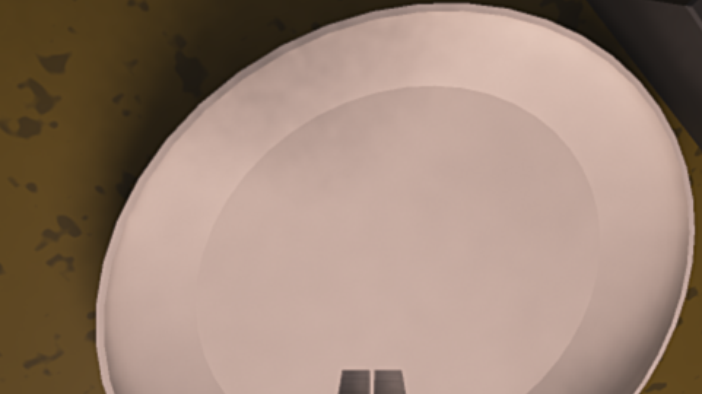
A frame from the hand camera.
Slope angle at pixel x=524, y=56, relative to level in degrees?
27 deg.
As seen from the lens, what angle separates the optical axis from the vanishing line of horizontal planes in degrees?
63 deg.
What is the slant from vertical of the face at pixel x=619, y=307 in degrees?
68 deg.
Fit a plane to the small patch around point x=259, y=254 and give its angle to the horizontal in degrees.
0 deg.
